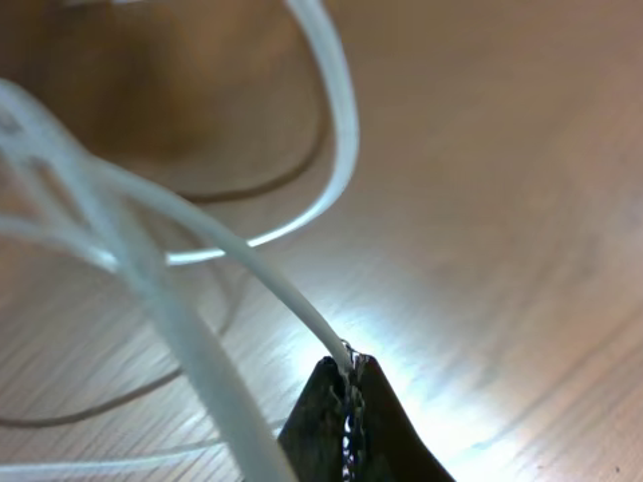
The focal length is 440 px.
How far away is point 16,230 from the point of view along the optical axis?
0.429 feet

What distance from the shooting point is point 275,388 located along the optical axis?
0.573 feet

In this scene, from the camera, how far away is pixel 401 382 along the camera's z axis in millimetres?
194

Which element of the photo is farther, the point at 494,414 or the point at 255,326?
the point at 494,414

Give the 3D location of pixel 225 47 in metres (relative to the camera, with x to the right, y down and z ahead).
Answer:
(-0.030, -0.060, 0.135)

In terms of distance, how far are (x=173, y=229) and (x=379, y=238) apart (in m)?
0.077

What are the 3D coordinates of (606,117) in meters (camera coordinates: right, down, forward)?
(0.130, -0.057, 0.192)

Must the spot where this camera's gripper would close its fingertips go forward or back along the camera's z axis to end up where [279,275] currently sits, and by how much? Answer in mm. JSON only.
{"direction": "forward", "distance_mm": 63}

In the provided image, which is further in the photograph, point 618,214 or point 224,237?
point 618,214

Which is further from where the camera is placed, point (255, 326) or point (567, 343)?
point (567, 343)

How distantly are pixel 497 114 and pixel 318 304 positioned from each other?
0.105 metres

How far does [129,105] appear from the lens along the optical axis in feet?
0.431

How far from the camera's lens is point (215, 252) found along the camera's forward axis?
0.493 feet

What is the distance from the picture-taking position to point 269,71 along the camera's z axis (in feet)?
0.464

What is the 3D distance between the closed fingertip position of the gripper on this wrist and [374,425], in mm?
32

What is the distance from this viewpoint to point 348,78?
0.150 metres

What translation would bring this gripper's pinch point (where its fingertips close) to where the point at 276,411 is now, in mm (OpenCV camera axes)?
(-22, 35, 83)

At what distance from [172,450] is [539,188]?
0.188 m

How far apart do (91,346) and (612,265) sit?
0.791ft

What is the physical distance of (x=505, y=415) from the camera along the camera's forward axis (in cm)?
22.4

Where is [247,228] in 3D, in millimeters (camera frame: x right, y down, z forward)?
(-26, -4, 153)

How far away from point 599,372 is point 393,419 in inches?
9.19

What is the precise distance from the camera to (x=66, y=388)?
5.85 inches

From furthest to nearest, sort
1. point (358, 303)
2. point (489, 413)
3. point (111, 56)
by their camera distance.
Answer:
point (489, 413) > point (358, 303) > point (111, 56)

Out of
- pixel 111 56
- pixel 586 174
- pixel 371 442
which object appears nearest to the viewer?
pixel 371 442

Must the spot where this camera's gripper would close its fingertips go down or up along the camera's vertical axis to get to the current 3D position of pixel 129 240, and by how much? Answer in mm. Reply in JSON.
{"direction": "up", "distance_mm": 35}
